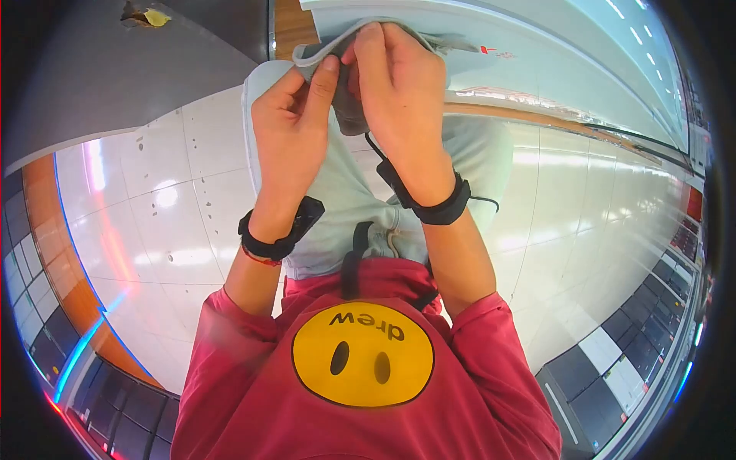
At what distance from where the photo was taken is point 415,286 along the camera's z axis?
0.454 m

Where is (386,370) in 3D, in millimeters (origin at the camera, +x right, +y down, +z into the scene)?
(27, 164, 220)

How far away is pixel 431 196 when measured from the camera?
211mm

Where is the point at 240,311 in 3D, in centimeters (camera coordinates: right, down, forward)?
(-16.2, 12.3, 27.1)

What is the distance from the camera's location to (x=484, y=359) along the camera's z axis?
0.208m

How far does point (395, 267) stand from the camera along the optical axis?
0.459 metres

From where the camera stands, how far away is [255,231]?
22.4cm

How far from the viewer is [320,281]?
0.445 metres

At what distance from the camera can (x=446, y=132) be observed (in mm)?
555

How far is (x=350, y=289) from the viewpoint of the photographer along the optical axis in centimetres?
40.4

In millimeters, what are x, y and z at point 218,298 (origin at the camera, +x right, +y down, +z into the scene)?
(-203, 111, 276)

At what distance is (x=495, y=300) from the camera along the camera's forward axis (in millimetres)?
269
